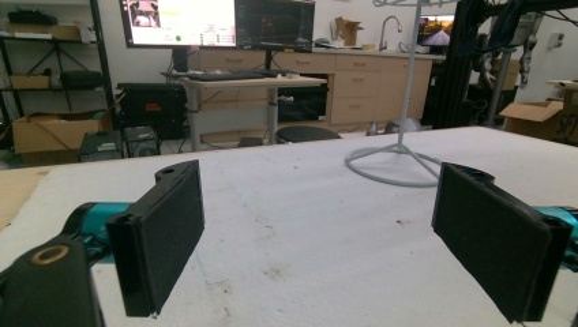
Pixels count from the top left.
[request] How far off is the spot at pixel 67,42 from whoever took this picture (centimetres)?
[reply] 232.8 centimetres
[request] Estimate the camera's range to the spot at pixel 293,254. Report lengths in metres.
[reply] 0.228 metres
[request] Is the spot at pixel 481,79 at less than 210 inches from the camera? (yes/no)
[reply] yes
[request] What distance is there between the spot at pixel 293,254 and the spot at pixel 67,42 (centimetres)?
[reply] 292.9 centimetres
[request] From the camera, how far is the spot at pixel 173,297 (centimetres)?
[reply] 17.9 centimetres
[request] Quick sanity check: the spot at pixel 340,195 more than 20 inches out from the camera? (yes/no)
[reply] no
